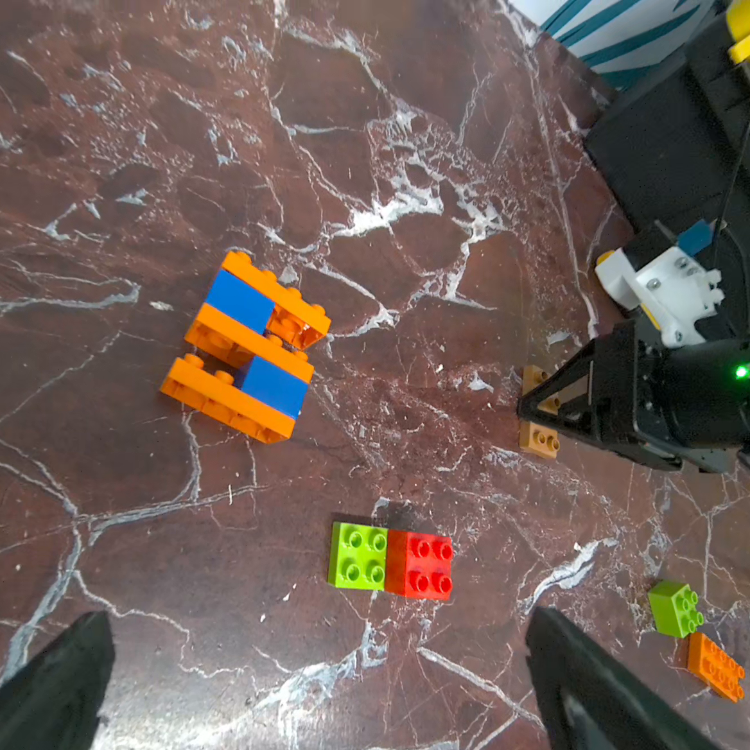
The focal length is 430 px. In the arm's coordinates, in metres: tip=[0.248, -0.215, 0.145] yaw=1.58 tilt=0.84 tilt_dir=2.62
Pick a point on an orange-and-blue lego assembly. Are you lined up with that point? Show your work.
Orange-and-blue lego assembly: at (253, 316)
Going straight down, the gripper lands at: (179, 554)
Gap right in the picture ≈ 0.021 m
Gap up in the picture ≈ 0.107 m
Picture right, in the arm's axes = (cos(yaw), sin(yaw)) = (cos(1.58), sin(1.58)) = (-0.009, 1.000)
Picture up, in the arm's axes = (-sin(yaw), cos(yaw)) = (-1.000, -0.009)
Move = gap right · picture right + gap up · picture up = 0.021 · (-0.009, 1.000) + 0.107 · (-1.000, -0.009) = (-0.107, 0.020) m
Goal = tip + move = (0.248, -0.215) + (-0.107, 0.020) = (0.141, -0.195) m
Length of the move = √((-0.107)² + 0.020²) = 0.109 m
Lined up (within 0.02 m)? 0.109 ≥ 0.02, so no
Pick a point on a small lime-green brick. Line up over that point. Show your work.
Small lime-green brick: at (360, 544)
Going straight down, the gripper lands at: (179, 554)
Gap right in the picture ≈ 0.094 m
Gap up in the picture ≈ 0.001 m
Picture right, in the arm's axes = (cos(yaw), sin(yaw)) = (cos(1.58), sin(1.58)) = (-0.009, 1.000)
Picture up, in the arm's axes = (-sin(yaw), cos(yaw)) = (-1.000, -0.009)
Move = gap right · picture right + gap up · picture up = 0.094 · (-0.009, 1.000) + 0.001 · (-1.000, -0.009) = (-0.002, 0.094) m
Goal = tip + move = (0.248, -0.215) + (-0.002, 0.094) = (0.246, -0.121) m
Length of the move = √((-0.002)² + 0.094²) = 0.094 m
Lined up before the move (within 0.02 m)? 0.094 ≥ 0.02, so no
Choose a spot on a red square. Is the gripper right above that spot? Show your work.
Red square: at (420, 555)
Going straight down, the gripper lands at: (179, 554)
Gap right in the picture ≈ 0.119 m
Gap up in the picture ≈ -0.004 m
Picture right, in the arm's axes = (cos(yaw), sin(yaw)) = (cos(1.58), sin(1.58)) = (-0.009, 1.000)
Picture up, in the arm's axes = (-sin(yaw), cos(yaw)) = (-1.000, -0.009)
Move = gap right · picture right + gap up · picture up = 0.119 · (-0.009, 1.000) + (-0.004) · (-1.000, -0.009) = (0.003, 0.119) m
Goal = tip + move = (0.248, -0.215) + (0.003, 0.119) = (0.251, -0.096) m
Length of the move = √(0.003² + 0.119²) = 0.119 m
Lined up (within 0.02 m)? 0.119 ≥ 0.02, so no
